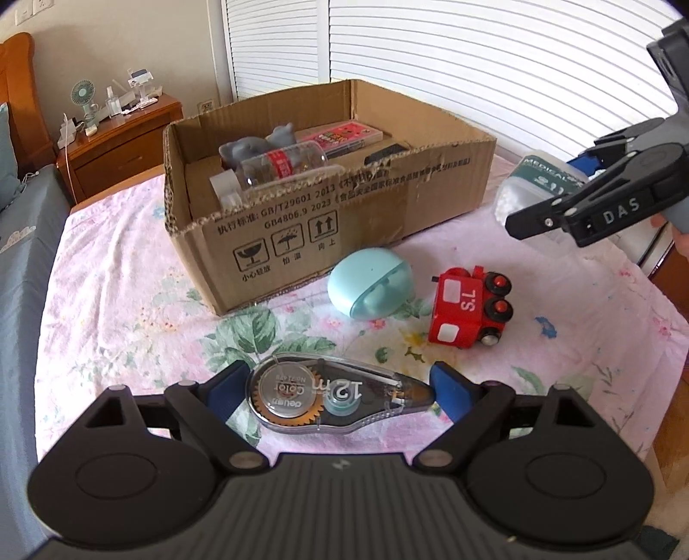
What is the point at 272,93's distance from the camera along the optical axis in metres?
0.337

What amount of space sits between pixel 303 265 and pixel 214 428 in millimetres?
154

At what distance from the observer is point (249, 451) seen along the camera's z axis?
6.3cm

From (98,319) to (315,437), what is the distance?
7.89 inches

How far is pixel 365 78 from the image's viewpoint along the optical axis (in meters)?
0.626

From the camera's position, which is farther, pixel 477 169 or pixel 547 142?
pixel 547 142

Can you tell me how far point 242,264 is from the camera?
0.187m

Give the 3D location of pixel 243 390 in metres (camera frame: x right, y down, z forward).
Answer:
(-0.044, 0.046, 0.136)

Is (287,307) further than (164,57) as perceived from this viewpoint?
No

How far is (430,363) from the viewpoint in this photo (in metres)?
0.187

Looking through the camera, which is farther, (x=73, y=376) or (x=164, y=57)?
(x=164, y=57)

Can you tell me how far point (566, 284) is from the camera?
22.4 cm

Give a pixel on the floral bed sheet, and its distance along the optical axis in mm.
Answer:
[129,301], 222 mm

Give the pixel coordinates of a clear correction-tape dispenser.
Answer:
(340, 396)

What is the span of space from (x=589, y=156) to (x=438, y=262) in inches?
6.40

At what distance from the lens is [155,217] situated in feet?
0.965

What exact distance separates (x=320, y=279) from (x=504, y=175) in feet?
0.858

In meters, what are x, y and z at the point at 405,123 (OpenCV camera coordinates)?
(0.072, -0.187, 0.323)

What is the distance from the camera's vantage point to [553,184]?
0.174 metres
